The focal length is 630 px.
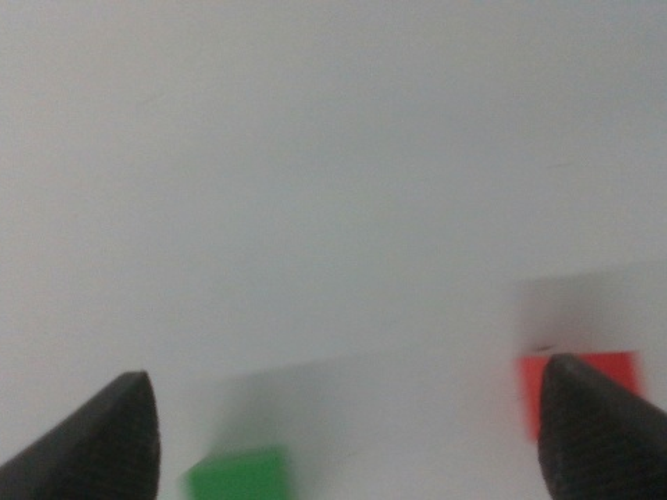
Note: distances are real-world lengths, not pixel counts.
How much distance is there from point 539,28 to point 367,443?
29.8 cm

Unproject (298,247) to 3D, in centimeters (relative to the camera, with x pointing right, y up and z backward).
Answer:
(-2.2, 0.1, -39.7)

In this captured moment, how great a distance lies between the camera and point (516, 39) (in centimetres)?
43.1

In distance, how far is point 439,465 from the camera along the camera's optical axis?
369 millimetres

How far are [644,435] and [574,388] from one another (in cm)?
1.8

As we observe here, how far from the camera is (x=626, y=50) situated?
0.43m

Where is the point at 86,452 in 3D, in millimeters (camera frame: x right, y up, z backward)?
(-35, -29, -90)

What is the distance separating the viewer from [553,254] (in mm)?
396

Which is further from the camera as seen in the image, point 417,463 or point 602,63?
point 602,63

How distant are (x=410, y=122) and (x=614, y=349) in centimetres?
19.1

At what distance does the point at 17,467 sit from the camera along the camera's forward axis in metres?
0.09

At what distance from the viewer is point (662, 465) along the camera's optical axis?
0.08 meters

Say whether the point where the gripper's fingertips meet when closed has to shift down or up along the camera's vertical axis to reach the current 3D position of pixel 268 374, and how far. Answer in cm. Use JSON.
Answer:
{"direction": "down", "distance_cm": 4.5}

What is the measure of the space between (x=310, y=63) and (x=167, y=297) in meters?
0.18

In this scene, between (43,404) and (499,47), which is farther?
(499,47)

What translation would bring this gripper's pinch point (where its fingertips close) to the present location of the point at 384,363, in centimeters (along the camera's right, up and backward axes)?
(2.7, -3.8, -26.2)

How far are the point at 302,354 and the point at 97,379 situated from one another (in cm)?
12.4

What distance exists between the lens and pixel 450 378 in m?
0.38

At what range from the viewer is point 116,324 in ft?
1.28

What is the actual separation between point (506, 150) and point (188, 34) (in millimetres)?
228

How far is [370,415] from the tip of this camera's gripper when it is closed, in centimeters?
26.6

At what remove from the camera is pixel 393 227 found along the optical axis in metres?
0.40

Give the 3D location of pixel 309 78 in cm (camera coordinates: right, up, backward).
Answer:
(-1.6, 11.6, -42.6)

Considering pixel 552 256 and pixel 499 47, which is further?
pixel 499 47

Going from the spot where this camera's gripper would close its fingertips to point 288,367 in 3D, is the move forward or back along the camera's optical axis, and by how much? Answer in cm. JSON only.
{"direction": "forward", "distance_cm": 26.3}
